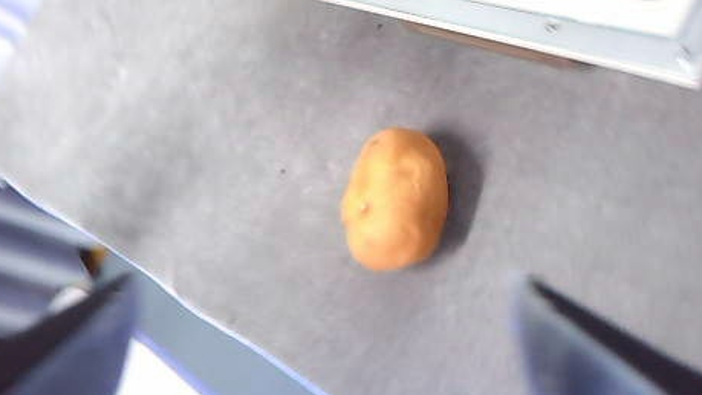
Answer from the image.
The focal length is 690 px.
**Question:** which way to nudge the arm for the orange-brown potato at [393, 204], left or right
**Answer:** right

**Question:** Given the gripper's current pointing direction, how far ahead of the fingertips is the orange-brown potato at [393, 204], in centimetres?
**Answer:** 24.9 centimetres

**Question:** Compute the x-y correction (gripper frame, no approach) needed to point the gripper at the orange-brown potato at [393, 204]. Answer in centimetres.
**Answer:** right 3.4 centimetres, down 9.9 centimetres

